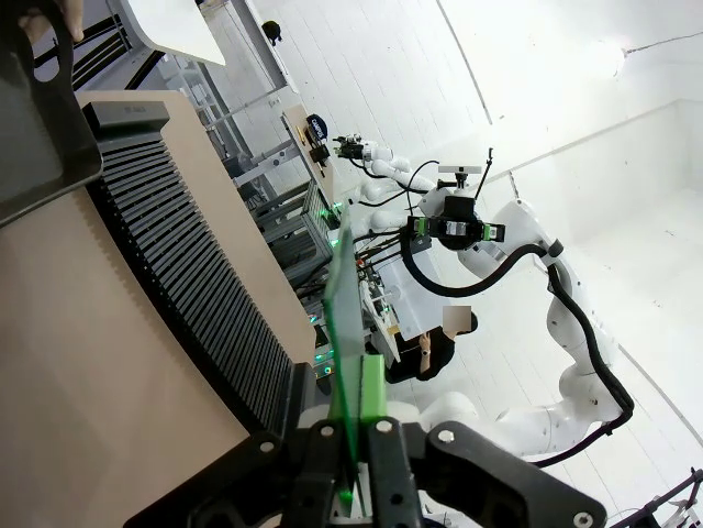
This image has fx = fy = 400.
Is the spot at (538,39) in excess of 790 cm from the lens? no
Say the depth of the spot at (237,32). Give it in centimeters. Around 318 cm.
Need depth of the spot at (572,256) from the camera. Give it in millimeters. Its depth is about 4299 mm.
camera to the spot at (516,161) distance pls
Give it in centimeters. Close to 406 cm.
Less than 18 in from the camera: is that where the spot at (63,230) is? yes
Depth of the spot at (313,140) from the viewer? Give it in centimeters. Close to 248 cm.
